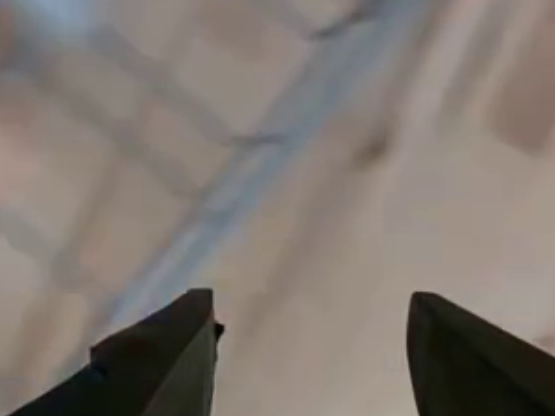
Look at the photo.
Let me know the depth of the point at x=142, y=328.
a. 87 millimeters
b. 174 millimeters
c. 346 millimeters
a
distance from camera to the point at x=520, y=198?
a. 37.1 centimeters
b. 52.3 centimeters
a
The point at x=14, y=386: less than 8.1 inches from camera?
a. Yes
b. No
b
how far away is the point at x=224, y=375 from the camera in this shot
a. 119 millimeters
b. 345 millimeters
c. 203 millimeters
b
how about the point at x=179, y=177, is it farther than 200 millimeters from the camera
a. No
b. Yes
b
